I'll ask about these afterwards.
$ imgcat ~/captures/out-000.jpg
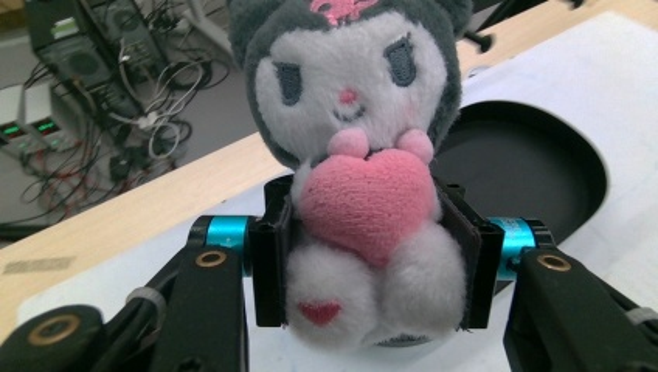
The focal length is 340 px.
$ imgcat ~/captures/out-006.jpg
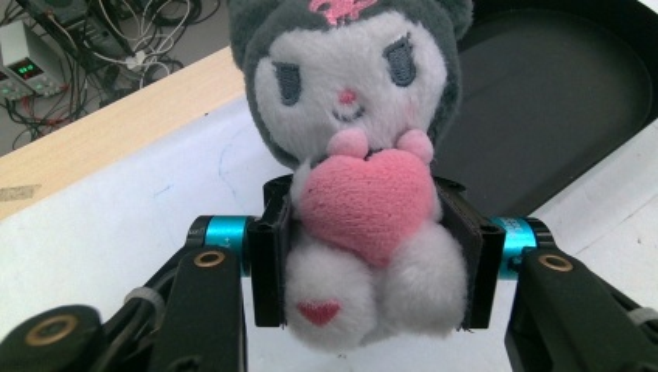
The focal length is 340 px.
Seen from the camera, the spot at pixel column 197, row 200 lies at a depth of 24.5 centimetres.
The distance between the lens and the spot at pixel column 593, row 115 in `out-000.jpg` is 36.9 centimetres.
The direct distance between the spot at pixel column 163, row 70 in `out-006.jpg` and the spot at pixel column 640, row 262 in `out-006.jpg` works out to 132.0 centimetres.
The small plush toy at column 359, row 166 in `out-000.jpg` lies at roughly 6.2 centimetres from the camera.
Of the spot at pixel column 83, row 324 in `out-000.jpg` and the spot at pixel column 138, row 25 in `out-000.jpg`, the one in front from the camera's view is the spot at pixel column 83, row 324 in `out-000.jpg`.
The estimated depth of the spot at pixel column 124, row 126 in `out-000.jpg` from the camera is 128.8 centimetres.
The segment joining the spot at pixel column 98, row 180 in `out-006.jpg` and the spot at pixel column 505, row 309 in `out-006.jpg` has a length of 30.0 centimetres.
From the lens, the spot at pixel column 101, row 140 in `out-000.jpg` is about 127.7 centimetres away.
